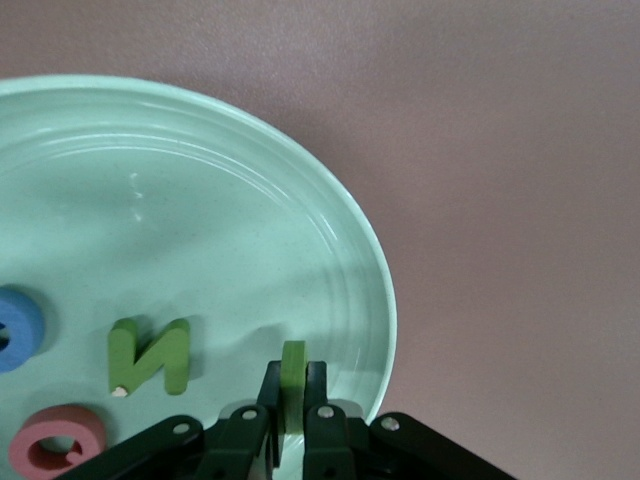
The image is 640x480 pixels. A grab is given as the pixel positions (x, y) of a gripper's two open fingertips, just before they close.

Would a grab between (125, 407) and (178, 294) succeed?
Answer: No

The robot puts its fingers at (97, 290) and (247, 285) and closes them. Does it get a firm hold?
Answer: No

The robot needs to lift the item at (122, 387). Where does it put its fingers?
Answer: [[80, 360], [217, 350]]

